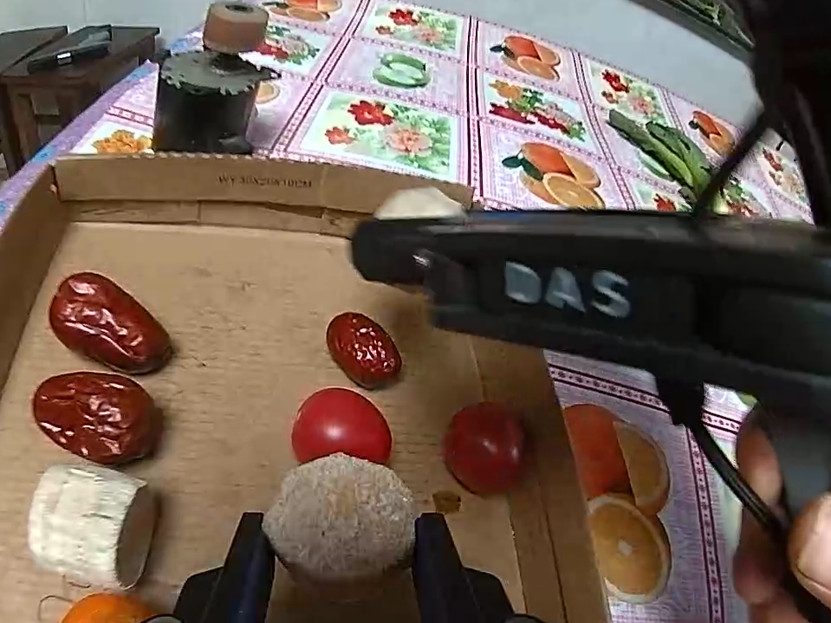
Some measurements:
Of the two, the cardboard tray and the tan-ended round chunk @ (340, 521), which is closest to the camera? Going with the tan-ended round chunk.
